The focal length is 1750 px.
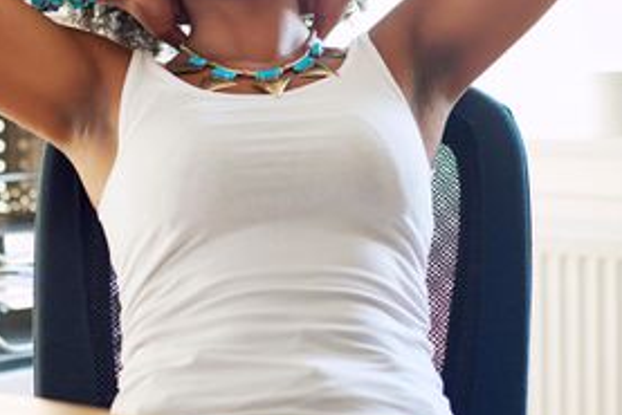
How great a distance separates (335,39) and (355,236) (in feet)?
4.75

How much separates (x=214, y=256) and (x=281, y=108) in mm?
152

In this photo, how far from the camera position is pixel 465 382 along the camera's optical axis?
4.95 ft

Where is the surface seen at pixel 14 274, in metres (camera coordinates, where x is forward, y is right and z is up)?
(2.08, -0.35, -0.08)

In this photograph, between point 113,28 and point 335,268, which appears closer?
point 335,268

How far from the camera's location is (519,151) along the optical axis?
1527mm

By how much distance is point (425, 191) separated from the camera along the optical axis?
4.98 ft

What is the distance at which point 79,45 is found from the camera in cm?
159

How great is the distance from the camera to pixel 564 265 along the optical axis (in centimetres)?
262

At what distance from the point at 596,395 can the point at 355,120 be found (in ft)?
4.03

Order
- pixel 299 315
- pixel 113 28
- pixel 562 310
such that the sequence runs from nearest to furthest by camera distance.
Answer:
pixel 299 315 → pixel 113 28 → pixel 562 310

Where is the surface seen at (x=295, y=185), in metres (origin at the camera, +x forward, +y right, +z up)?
(1.46, -0.01, 0.02)

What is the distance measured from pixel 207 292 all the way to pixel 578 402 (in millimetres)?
1312

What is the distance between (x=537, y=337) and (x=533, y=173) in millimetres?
251

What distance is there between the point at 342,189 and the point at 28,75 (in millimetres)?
307

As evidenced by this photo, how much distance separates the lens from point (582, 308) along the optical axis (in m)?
2.60

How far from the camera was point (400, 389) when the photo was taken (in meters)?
1.41

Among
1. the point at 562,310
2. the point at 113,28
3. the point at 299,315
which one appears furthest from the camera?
the point at 562,310

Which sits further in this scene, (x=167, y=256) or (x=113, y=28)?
(x=113, y=28)

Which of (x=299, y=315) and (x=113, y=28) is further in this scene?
(x=113, y=28)

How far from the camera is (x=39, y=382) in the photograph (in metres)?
1.45

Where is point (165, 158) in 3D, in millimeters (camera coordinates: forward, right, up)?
(1476, -123, 42)

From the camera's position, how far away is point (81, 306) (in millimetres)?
1472
